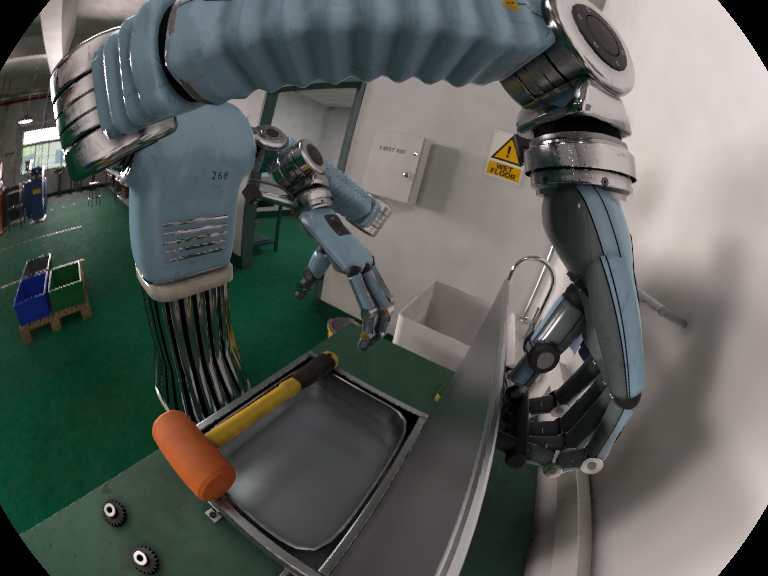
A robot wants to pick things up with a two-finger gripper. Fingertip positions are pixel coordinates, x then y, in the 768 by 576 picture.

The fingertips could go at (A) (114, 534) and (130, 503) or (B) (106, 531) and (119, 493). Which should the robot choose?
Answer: B

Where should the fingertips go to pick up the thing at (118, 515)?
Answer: [[109, 530], [123, 498]]

